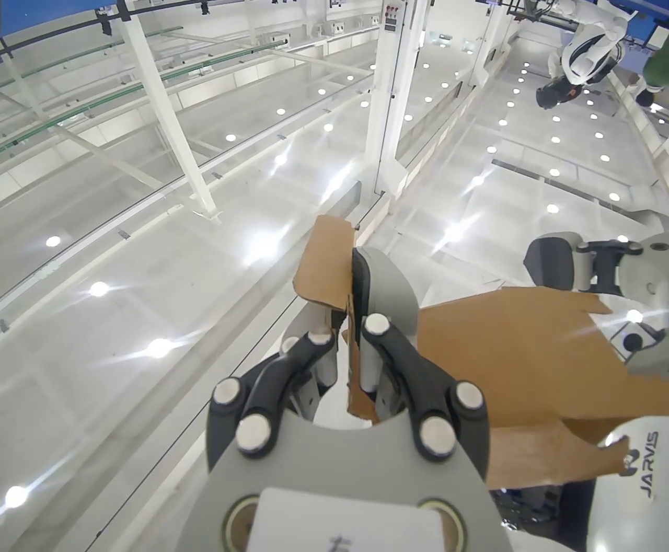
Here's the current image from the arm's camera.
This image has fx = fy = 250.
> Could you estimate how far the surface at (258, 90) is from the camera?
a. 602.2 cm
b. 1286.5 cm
a.
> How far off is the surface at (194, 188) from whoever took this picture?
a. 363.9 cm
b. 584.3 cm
a.
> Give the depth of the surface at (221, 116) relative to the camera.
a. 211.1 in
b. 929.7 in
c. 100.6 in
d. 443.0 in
a.
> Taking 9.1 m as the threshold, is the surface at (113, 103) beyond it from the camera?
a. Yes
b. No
b.
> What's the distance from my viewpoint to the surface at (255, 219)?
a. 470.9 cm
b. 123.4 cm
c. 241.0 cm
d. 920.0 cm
a.
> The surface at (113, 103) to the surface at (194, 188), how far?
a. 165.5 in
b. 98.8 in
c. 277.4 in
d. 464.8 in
b.
